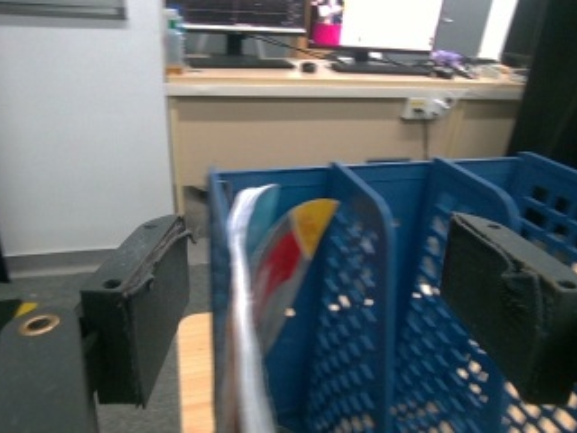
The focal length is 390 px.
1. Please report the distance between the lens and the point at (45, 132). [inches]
53.0 inches
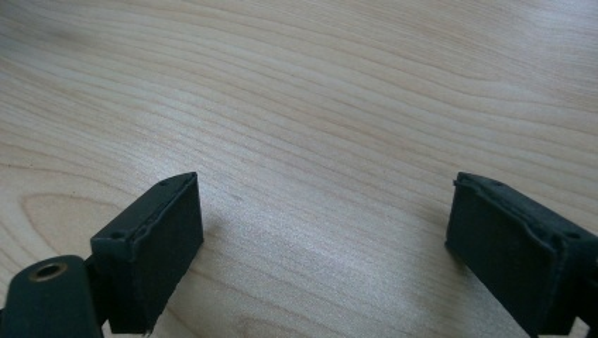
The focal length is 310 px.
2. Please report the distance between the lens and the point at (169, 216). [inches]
2.7 inches
